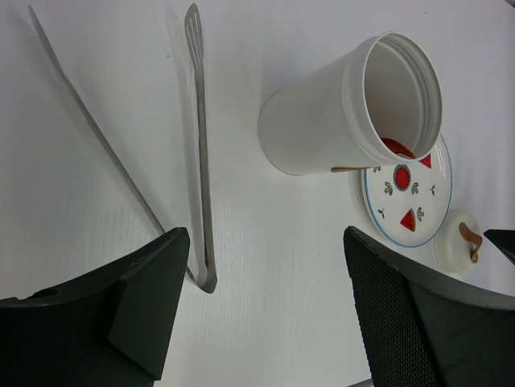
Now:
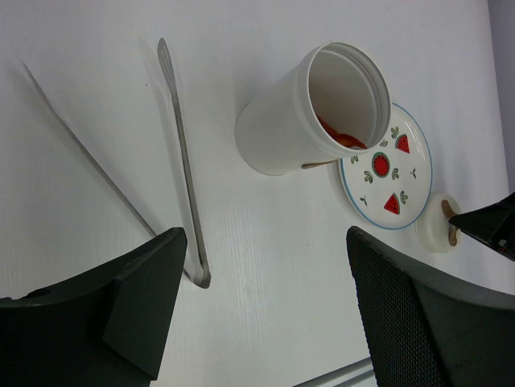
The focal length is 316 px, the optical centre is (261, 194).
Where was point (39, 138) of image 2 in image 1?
[38, 99]
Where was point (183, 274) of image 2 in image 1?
[187, 276]
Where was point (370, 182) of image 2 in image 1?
[390, 194]
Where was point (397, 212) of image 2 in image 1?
[413, 229]
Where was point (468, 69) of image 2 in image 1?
[495, 89]
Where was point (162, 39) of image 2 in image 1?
[193, 5]
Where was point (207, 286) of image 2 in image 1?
[211, 291]
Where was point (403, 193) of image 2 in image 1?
[420, 209]
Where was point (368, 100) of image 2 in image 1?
[416, 104]
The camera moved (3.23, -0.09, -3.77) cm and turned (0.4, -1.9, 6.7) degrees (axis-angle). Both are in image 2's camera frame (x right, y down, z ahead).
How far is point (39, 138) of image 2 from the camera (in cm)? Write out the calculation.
In image 1: (38, 99)
Lens distortion: small
With the camera's turn undone = (38, 99) rotated by (-0.4, 1.9, -6.7) degrees = (45, 129)
Shift in y = 129 - 138 = -9 px, too small to triangulate
Depth ≈ 29.7 cm
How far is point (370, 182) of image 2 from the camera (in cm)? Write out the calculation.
In image 1: (390, 194)
Lens distortion: small
With the camera's turn undone = (390, 194) rotated by (-0.4, 1.9, -6.7) degrees = (402, 180)
Shift in x = 402 - 370 = 32 px
Pixels from centre = 402 - 261 = 141 px
Depth = (focal length · move right - pixels from centre · move ahead) / shift = (316 · 3.23 - 141 · (-3.77)) / 32 = (1020.68 - (-531.57)) / 32 = 1552.25 / 32 = 48.5 cm
